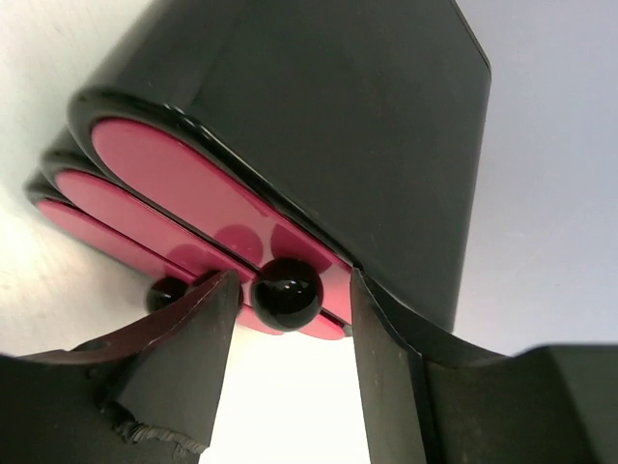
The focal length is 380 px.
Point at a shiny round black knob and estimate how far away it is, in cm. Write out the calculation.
Pixel: (287, 292)
Edges: (286, 257), (286, 331)
Apparent span = 331 - 257 = 74 px
True span ≈ 2.9 cm
Distance = focal length · true span / apparent span = 380 · 2.9 / 74 = 14.9 cm
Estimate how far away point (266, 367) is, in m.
0.321
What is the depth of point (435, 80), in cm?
19.6
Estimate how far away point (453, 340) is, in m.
0.082
